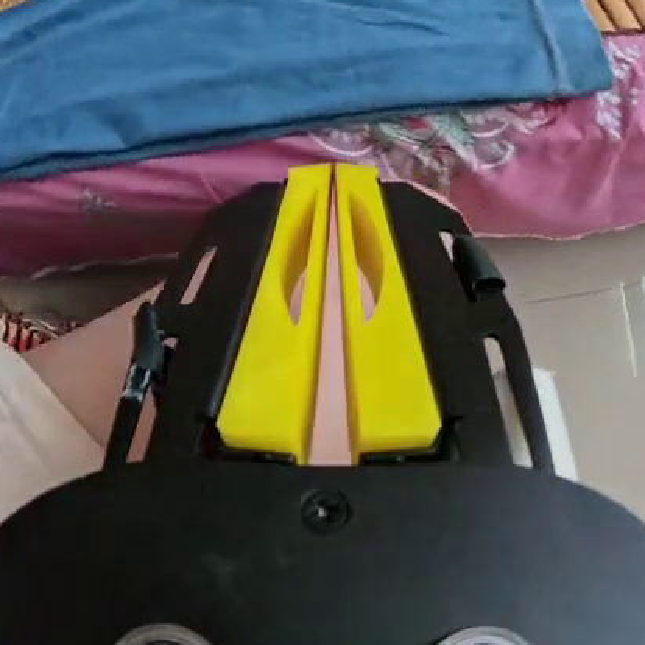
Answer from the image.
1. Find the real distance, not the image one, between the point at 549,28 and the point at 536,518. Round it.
0.32 m
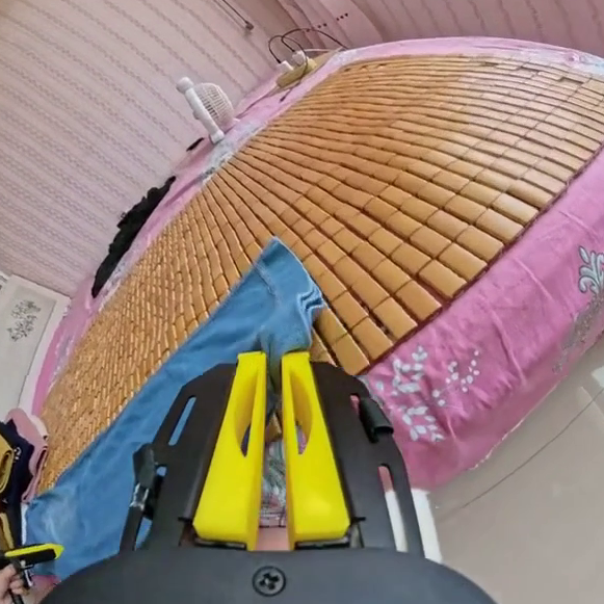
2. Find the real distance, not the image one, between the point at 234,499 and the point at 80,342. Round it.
1.21 m
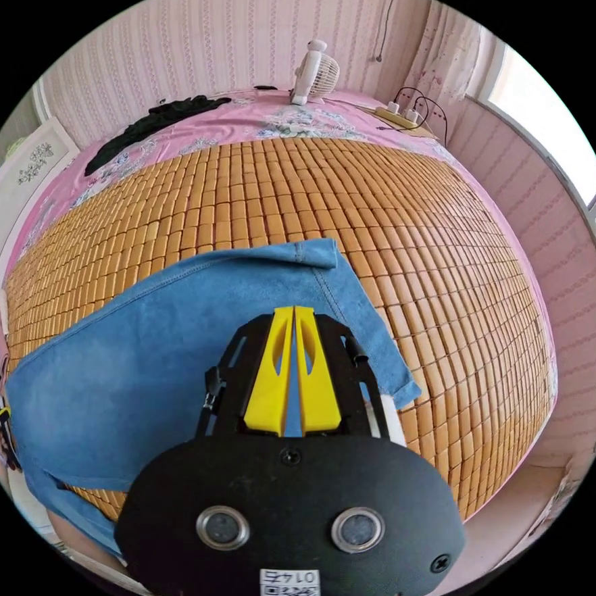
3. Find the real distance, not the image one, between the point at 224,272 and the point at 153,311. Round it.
0.10 m
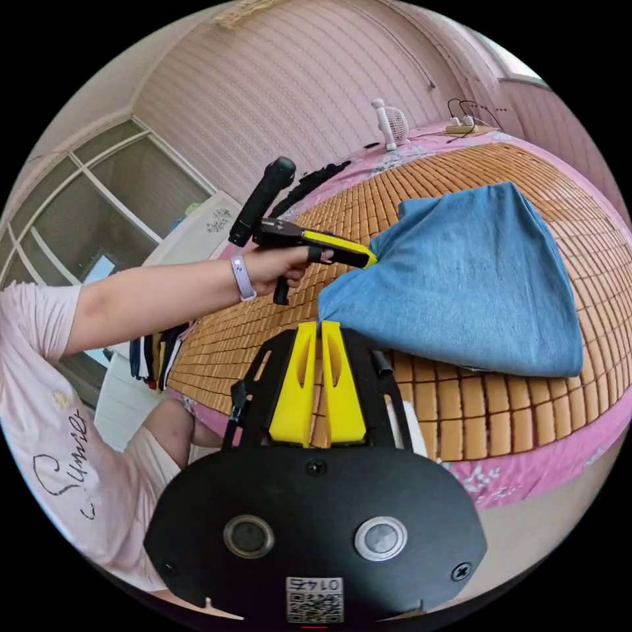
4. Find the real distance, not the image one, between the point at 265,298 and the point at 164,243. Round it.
1.42 m
